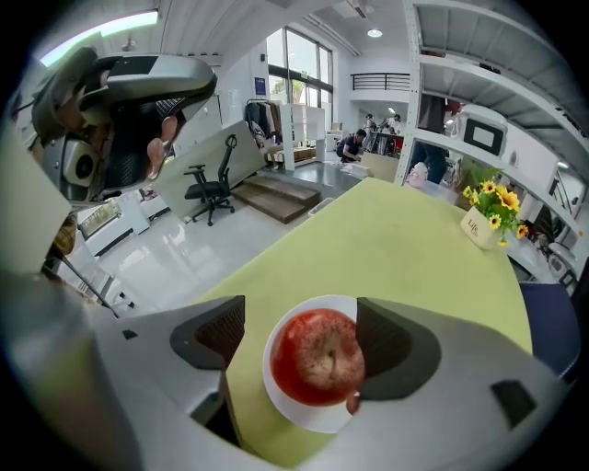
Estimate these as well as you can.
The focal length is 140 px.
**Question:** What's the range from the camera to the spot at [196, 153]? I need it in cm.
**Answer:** 177.7 cm

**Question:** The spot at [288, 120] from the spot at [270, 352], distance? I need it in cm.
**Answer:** 278.0 cm

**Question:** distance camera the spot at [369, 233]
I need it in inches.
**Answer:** 11.3 in

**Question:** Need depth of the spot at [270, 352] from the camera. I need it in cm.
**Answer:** 11.8 cm

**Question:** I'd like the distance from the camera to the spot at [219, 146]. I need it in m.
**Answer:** 2.010 m

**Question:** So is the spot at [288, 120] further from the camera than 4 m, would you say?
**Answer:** no

